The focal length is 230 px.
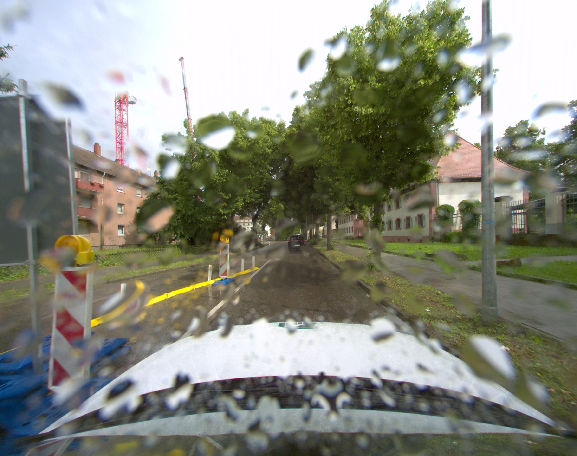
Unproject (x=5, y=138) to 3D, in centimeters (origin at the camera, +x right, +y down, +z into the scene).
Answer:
(-273, -85, 235)

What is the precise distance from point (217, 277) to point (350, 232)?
60157mm

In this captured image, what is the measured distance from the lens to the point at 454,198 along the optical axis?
25.4 meters

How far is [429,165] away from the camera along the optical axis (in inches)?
273

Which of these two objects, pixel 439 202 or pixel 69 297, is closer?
pixel 69 297

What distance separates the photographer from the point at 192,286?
727 cm

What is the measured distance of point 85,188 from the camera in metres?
24.1

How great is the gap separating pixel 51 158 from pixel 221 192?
15981 mm

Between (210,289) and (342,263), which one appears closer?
(210,289)

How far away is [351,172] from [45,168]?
293 inches

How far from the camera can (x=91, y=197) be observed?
26063mm

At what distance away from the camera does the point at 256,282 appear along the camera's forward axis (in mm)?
7579

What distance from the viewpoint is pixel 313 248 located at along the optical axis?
82.1ft

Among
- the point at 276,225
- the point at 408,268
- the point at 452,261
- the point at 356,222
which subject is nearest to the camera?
the point at 408,268

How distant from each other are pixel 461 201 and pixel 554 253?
457 inches

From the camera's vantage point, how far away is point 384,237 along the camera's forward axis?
39623 mm

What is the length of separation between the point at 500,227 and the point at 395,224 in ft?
61.0

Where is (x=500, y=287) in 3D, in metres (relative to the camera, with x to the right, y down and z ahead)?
(4.88, 1.35, 5.21)

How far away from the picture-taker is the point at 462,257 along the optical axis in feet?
33.0

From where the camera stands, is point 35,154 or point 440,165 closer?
point 35,154

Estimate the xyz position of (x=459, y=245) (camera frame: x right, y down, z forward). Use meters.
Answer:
(12.61, 1.28, 16.86)

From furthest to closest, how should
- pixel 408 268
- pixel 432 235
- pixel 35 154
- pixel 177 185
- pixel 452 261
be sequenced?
pixel 432 235, pixel 177 185, pixel 452 261, pixel 408 268, pixel 35 154

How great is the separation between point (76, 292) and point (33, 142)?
153 cm
